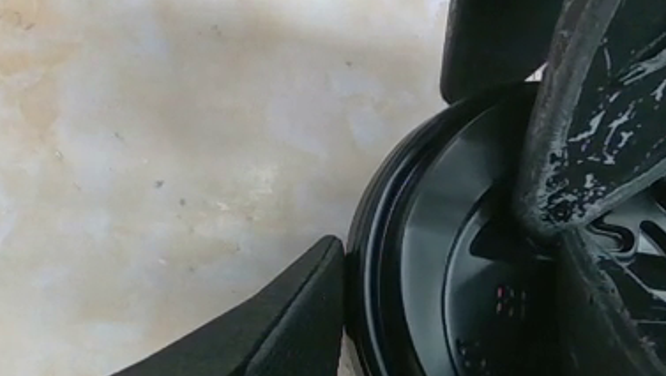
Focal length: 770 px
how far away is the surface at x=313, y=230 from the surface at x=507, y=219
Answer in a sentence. The vector from the surface at x=507, y=219 to the surface at x=313, y=230 has a length of 0.107 metres.
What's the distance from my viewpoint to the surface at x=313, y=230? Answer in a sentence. Looking through the camera, the surface at x=313, y=230 is about 0.241 metres away.
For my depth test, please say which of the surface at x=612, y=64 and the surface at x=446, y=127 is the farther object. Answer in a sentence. Measured from the camera, the farther of the surface at x=612, y=64 and the surface at x=446, y=127 is the surface at x=446, y=127.
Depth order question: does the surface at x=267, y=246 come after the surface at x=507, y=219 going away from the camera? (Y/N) Y.
